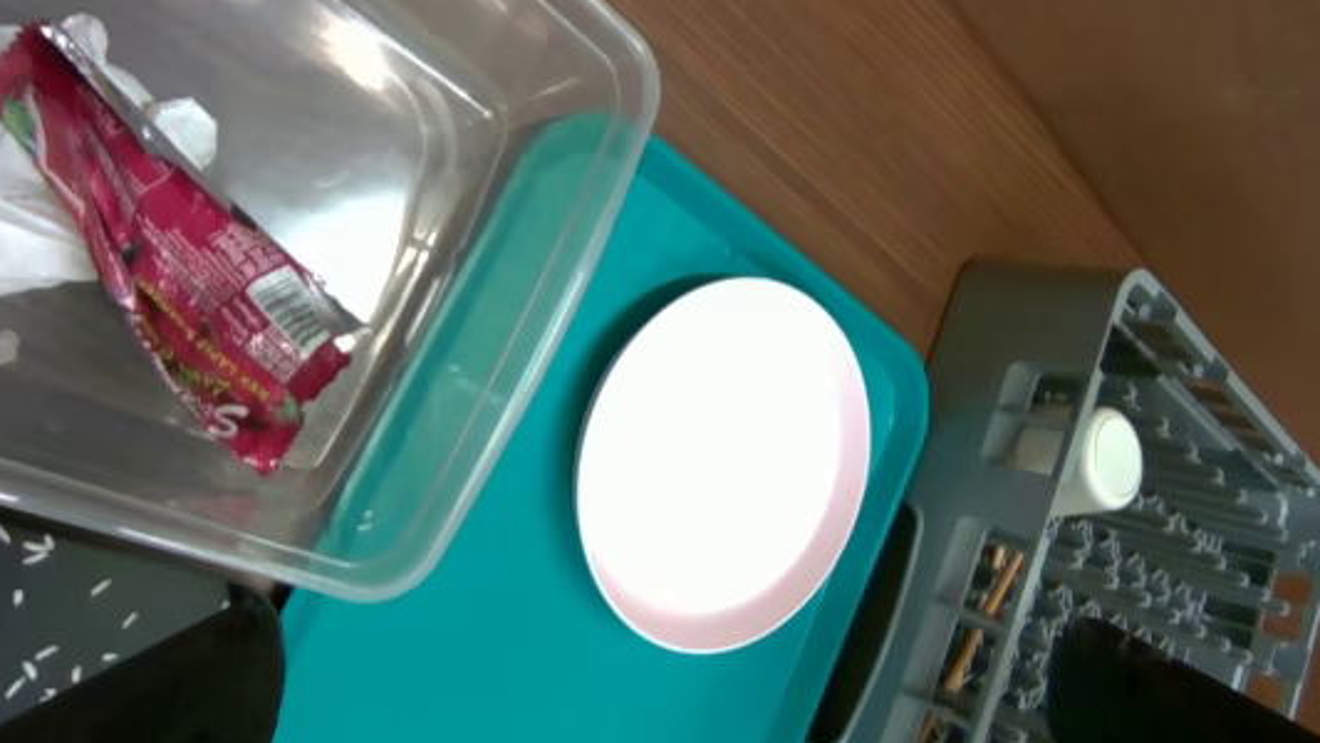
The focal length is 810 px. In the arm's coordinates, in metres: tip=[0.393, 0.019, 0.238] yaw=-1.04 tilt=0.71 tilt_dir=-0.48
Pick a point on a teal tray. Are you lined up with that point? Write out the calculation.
Teal tray: at (481, 694)
Where the gripper would land if it went straight down: (287, 406)
Error right in the picture ≈ 0.080 m
Error up in the picture ≈ -0.138 m
Picture right, in the arm's axes = (cos(yaw), sin(yaw)) = (cos(-1.04), sin(-1.04)) = (0.506, -0.862)
Picture up, in the arm's axes = (-sin(yaw), cos(yaw)) = (0.862, 0.506)
Move = error right × picture right + error up × picture up = 0.080 × (0.506, -0.862) + (-0.138) × (0.862, 0.506) = (-0.078, -0.139) m
Target = tip + move = (0.393, 0.019) + (-0.078, -0.139) = (0.315, -0.120) m
Length of the move = √((-0.078)² + (-0.139)²) = 0.159 m
Lined up (within 0.02 m)? 0.159 ≥ 0.02, so no
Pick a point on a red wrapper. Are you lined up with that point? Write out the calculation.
Red wrapper: at (234, 320)
Where the gripper would land if it went straight down: (287, 406)
Error right in the picture ≈ -0.014 m
Error up in the picture ≈ 0.029 m
Picture right, in the arm's axes = (cos(yaw), sin(yaw)) = (cos(-1.04), sin(-1.04)) = (0.506, -0.862)
Picture up, in the arm's axes = (-sin(yaw), cos(yaw)) = (0.862, 0.506)
Move = error right × picture right + error up × picture up = -0.014 × (0.506, -0.862) + 0.029 × (0.862, 0.506) = (0.018, 0.027) m
Target = tip + move = (0.393, 0.019) + (0.018, 0.027) = (0.411, 0.046) m
Length of the move = √(0.018² + 0.027²) = 0.032 m
Lined up (within 0.02 m)? 0.032 ≥ 0.02, so no
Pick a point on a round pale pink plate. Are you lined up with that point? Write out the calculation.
Round pale pink plate: at (724, 451)
Where the gripper would land if it went straight down: (287, 406)
Error right in the picture ≈ 0.211 m
Error up in the picture ≈ -0.044 m
Picture right, in the arm's axes = (cos(yaw), sin(yaw)) = (cos(-1.04), sin(-1.04)) = (0.506, -0.862)
Picture up, in the arm's axes = (-sin(yaw), cos(yaw)) = (0.862, 0.506)
Move = error right × picture right + error up × picture up = 0.211 × (0.506, -0.862) + (-0.044) × (0.862, 0.506) = (0.069, -0.204) m
Target = tip + move = (0.393, 0.019) + (0.069, -0.204) = (0.462, -0.185) m
Length of the move = √(0.069² + (-0.204)²) = 0.215 m
Lined up (within 0.02 m)? 0.215 ≥ 0.02, so no
